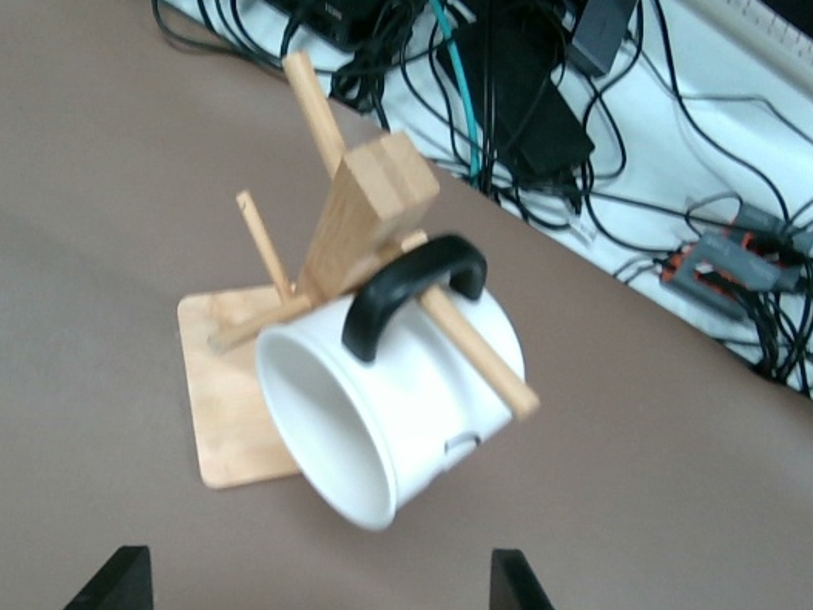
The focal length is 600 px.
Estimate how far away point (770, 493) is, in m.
0.597
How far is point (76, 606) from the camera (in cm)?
12.0
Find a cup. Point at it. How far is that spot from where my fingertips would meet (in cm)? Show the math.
Where the fingertips would meet: pixel (320, 583), depth ≈ 16.4 cm
Cup: pixel (378, 405), depth ≈ 22.0 cm
Forward = object depth - fingertip depth = 22.0 - 16.4 = 5.6 cm
Right of the fingertips ≈ 1.8 cm
Down from the fingertips ≈ -4.5 cm
Straight-line distance = √(forward² + right² + down²) = √(5.6² + 1.8² + (-4.5)²) = 7.4 cm
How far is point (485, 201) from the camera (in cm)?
60.0
